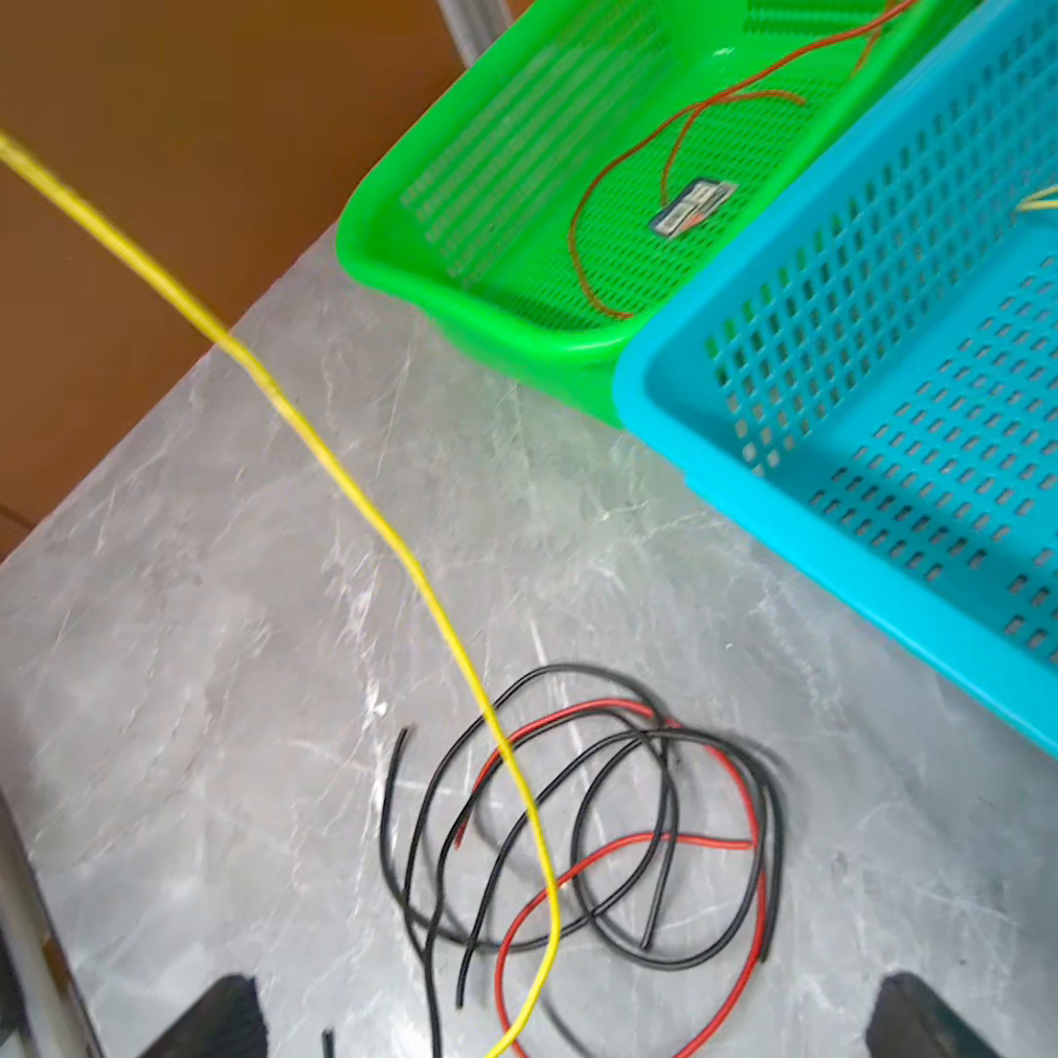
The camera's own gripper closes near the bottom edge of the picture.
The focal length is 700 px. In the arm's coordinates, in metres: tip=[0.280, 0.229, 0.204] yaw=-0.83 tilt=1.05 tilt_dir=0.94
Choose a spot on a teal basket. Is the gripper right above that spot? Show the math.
Teal basket: at (951, 389)
Where the gripper would land: (758, 1055)
Offset right in the image ≈ 0.126 m
Offset up in the image ≈ 0.261 m
Image right, in the arm's axes = (cos(yaw), sin(yaw)) = (cos(-0.83), sin(-0.83)) = (0.675, -0.738)
Image up, in the arm's axes = (-sin(yaw), cos(yaw)) = (0.738, 0.675)
Move = offset right × image right + offset up × image up = 0.126 × (0.675, -0.738) + 0.261 × (0.738, 0.675) = (0.278, 0.083) m
Target = tip + move = (0.280, 0.229) + (0.278, 0.083) = (0.558, 0.312) m
Distance to move = √(0.278² + 0.083²) = 0.290 m
Lined up (within 0.02 m)? 0.290 ≥ 0.02, so no
